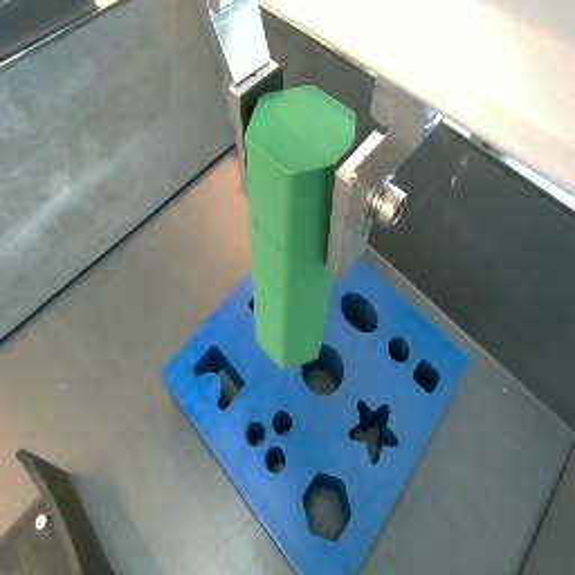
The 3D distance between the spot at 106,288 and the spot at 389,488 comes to 0.398m.
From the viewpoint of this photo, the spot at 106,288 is 0.477m away.
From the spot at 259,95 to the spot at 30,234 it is 0.437m.
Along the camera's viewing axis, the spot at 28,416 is 0.406m out.
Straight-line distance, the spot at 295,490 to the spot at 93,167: 0.397m.
